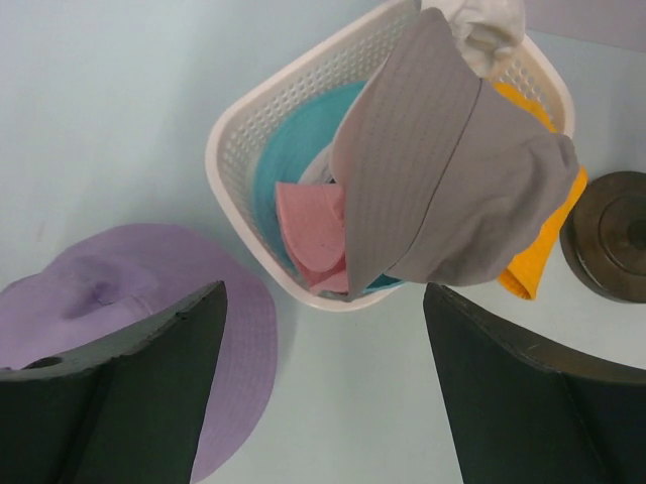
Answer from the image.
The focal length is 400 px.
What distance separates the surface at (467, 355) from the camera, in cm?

10.4 cm

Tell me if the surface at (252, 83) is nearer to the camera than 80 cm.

Yes

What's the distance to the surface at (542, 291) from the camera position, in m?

0.454 m

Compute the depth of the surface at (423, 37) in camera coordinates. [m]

0.208 m

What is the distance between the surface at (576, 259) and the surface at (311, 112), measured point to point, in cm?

34.4 cm

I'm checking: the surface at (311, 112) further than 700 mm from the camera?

No

